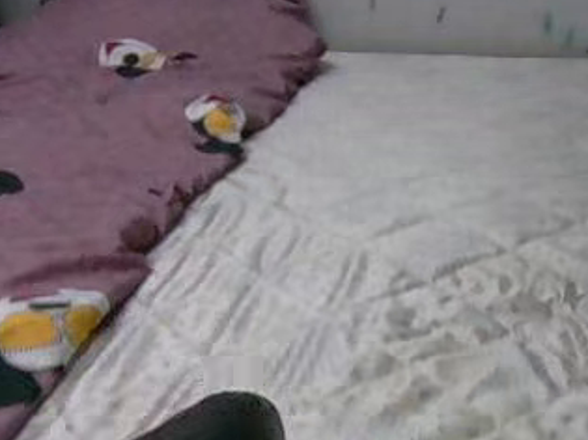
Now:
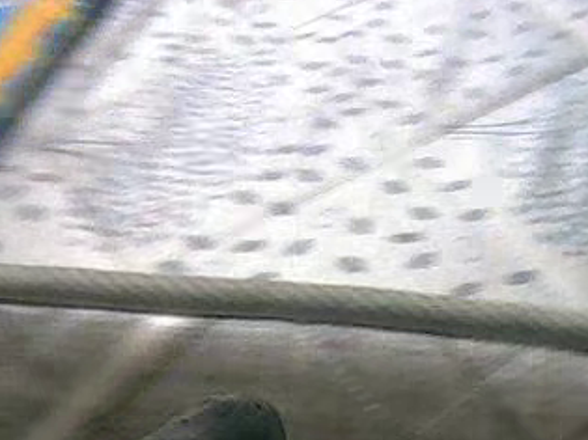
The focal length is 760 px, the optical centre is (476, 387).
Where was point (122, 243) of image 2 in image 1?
out of view
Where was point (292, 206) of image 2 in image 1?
out of view
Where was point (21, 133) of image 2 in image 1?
out of view
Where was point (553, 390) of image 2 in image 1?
out of view
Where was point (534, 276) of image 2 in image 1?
out of view
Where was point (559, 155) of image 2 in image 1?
out of view
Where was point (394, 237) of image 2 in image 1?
out of view
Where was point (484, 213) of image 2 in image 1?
out of view
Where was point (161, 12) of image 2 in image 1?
out of view
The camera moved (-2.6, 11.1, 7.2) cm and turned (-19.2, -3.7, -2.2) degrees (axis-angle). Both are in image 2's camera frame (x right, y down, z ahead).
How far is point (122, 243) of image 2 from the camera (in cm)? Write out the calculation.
Match in image 1: out of view, so can't triangulate
Depth ≈ 24.3 cm
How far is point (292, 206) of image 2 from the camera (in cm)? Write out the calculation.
Match in image 1: out of view, so can't triangulate
Depth ≈ 25.1 cm
